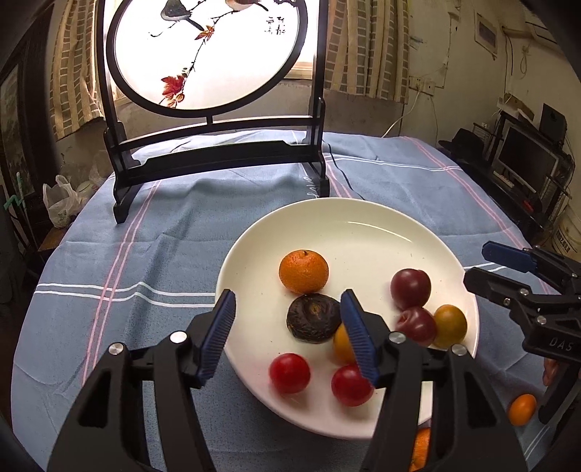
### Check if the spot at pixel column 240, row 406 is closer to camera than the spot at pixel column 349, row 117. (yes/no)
Yes.

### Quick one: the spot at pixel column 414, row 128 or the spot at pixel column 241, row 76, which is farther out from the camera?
The spot at pixel column 414, row 128.

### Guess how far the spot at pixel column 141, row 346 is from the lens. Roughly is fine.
Approximately 0.15 metres.

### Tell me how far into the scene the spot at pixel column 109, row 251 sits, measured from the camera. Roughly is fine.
Approximately 0.23 metres.

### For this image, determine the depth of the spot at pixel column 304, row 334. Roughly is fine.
Approximately 0.16 metres.

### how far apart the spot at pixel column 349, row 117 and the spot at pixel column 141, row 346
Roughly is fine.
Approximately 1.13 metres.

